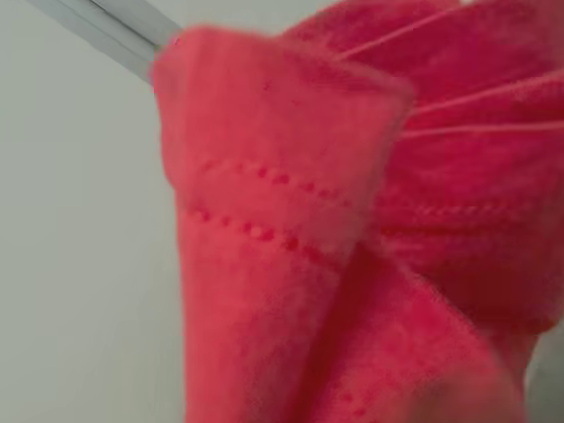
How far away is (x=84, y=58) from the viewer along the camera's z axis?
21.85 inches

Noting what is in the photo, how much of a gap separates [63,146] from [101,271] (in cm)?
18.3

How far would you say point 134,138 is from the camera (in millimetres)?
600

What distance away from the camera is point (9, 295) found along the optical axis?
0.689 m

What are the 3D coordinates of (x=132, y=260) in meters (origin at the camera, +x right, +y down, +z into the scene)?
(-0.207, 0.068, 0.679)

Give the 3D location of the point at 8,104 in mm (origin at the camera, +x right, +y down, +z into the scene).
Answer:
(-308, -120, 569)

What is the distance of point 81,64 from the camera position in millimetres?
558

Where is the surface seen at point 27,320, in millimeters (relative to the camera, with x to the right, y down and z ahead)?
(-381, 162, 714)

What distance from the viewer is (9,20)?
1.741 feet

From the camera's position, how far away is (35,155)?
1.964 feet

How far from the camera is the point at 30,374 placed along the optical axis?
0.769 m

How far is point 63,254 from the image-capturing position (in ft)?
2.184

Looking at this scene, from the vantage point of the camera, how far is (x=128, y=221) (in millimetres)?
650
